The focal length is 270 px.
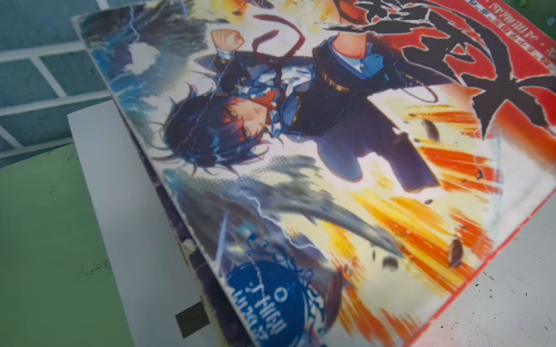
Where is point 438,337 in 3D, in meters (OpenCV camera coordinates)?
(0.248, 0.236, 0.373)

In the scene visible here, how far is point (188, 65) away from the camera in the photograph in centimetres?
13.2

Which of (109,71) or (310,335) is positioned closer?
(310,335)

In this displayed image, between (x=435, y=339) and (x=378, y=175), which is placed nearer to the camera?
(x=378, y=175)

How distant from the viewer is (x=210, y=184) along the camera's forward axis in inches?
3.94

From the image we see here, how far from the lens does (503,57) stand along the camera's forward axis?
14.2 cm

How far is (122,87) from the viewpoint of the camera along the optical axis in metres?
0.124

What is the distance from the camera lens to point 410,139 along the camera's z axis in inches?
4.44

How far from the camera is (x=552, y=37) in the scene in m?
0.246

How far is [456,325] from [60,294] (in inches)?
19.21

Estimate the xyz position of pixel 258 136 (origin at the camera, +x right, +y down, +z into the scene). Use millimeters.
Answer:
(-7, -13, 112)

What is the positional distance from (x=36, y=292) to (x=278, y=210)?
155 mm

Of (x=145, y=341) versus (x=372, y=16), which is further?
(x=372, y=16)

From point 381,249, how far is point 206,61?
0.354 ft

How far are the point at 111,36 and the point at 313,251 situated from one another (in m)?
0.129

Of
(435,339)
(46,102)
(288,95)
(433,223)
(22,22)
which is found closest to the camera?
(433,223)

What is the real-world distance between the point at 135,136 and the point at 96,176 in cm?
6.1

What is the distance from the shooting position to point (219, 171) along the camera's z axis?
103 mm

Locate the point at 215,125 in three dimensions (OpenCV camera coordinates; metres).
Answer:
(-0.024, -0.017, 0.114)

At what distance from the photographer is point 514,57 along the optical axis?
0.142 m

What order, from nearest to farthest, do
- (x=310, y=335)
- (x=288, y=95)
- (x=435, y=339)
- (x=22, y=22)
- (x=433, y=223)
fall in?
(x=310, y=335)
(x=433, y=223)
(x=288, y=95)
(x=22, y=22)
(x=435, y=339)

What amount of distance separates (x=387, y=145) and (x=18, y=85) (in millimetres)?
297

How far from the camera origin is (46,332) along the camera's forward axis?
145 millimetres
